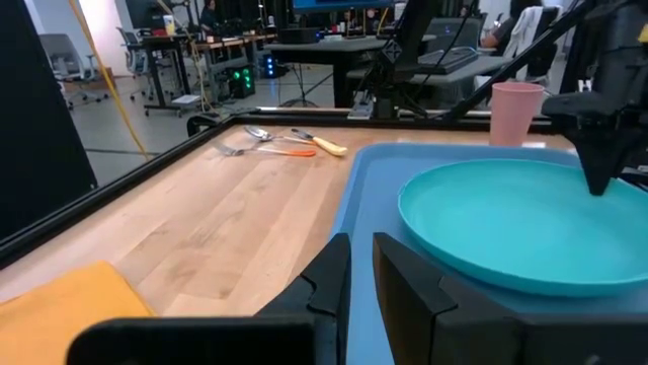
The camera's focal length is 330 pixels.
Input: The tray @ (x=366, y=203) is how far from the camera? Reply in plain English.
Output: The camera sees the tray @ (x=366, y=203) at a depth of 17.5 inches.
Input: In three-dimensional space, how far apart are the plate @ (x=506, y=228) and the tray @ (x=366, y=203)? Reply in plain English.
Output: The segment joining the plate @ (x=506, y=228) and the tray @ (x=366, y=203) has a length of 6.7 inches.
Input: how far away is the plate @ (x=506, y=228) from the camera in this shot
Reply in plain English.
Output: Along the camera's viewing axis, the plate @ (x=506, y=228) is 14.9 inches out.
